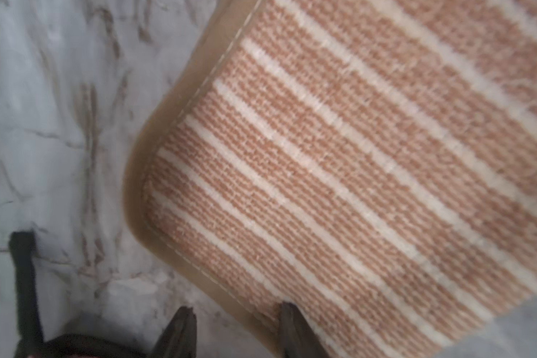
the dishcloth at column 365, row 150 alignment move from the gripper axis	38 mm right; 61 mm up
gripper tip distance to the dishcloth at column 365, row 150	72 mm
